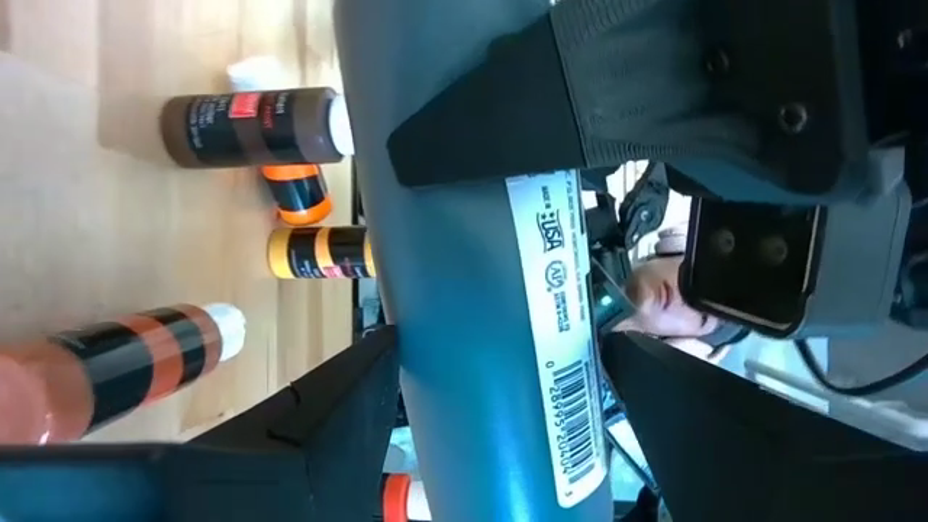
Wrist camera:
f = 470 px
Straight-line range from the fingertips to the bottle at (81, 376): 133mm.
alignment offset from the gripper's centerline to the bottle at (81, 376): 128mm left, 25mm down.
